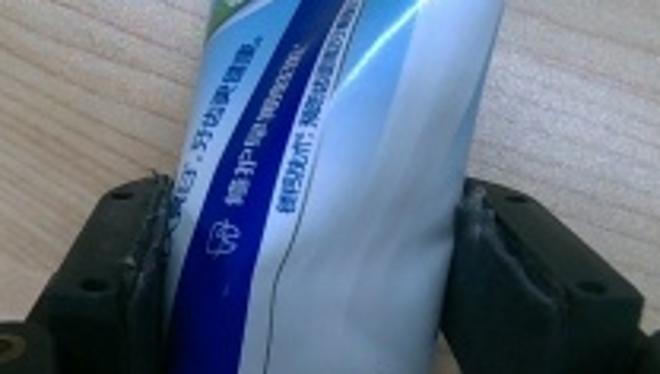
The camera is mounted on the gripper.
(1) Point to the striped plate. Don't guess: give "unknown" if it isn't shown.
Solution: unknown
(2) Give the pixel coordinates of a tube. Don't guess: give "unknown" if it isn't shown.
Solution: (347, 147)
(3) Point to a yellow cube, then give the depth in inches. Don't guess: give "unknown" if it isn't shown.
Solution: unknown
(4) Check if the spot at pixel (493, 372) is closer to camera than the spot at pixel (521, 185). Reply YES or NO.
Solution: YES
